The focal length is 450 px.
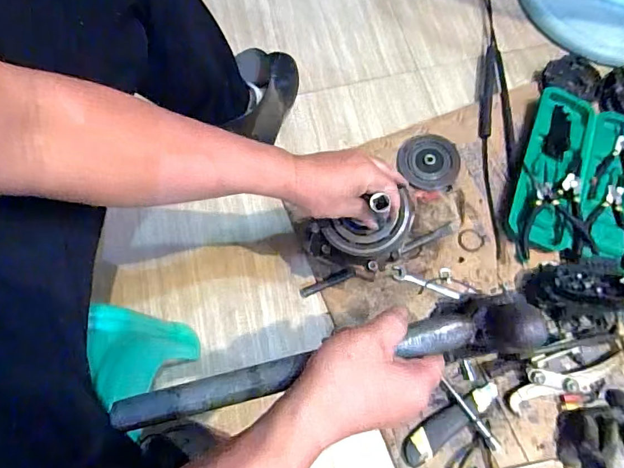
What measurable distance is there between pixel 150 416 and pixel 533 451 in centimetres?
53.1

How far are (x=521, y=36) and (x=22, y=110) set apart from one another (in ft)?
3.037

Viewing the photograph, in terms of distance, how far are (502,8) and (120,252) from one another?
2.973 ft

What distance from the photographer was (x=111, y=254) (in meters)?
0.730

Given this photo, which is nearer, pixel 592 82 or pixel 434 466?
pixel 434 466

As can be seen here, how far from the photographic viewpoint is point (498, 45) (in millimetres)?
903

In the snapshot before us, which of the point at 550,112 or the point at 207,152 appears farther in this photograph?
the point at 550,112

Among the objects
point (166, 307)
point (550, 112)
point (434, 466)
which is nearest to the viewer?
point (434, 466)

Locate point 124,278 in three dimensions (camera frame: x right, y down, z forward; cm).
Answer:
(-30.2, 7.2, 72.1)

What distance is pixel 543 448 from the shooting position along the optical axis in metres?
0.616

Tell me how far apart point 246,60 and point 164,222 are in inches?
11.65

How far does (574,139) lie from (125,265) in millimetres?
791

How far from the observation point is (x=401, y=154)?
0.775 metres

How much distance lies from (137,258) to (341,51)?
1.824ft

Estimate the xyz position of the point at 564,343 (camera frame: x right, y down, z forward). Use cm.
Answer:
(33.5, 14.5, 59.3)

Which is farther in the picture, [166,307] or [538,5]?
[538,5]

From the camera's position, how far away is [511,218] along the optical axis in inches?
28.51

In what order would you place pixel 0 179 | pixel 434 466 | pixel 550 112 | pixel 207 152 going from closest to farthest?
pixel 0 179 < pixel 207 152 < pixel 434 466 < pixel 550 112

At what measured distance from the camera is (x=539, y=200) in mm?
707

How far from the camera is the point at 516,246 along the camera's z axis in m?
0.706

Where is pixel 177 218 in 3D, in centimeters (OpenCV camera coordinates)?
(-22.8, -2.6, 76.2)

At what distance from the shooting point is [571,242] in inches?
27.96

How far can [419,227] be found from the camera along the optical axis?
745 millimetres
